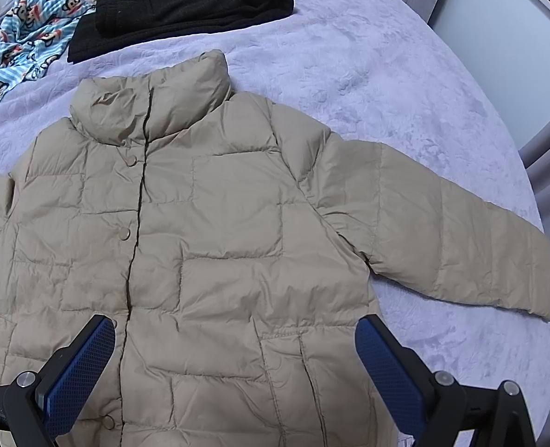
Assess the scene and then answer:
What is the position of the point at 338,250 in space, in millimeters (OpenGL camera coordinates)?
(63, -26, -279)

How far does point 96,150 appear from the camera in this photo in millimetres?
326

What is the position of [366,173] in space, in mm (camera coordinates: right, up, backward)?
(109, 59, -320)

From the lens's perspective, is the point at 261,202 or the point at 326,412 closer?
the point at 326,412

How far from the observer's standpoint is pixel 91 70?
40.8cm

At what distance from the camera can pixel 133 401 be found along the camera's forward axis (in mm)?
206

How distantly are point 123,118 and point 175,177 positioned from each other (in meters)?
0.12

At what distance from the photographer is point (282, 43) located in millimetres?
454

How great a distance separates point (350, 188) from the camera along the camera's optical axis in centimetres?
30.6

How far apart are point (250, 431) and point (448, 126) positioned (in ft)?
1.66

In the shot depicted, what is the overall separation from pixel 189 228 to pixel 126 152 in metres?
0.15

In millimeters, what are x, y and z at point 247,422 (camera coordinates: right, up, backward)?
(-18, -174, -206)

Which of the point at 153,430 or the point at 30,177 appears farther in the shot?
the point at 30,177

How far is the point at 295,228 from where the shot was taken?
0.29m

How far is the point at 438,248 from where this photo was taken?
0.30 m

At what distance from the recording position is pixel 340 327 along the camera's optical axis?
25.5 cm

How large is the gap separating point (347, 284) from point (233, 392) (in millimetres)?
145

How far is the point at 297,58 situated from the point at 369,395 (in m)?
0.49

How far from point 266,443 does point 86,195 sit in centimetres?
35.0

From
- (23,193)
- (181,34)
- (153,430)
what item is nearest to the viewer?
(153,430)

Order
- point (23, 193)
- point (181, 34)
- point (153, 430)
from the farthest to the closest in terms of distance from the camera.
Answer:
1. point (181, 34)
2. point (23, 193)
3. point (153, 430)

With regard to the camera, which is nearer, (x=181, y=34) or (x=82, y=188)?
(x=82, y=188)

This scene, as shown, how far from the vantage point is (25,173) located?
0.30m
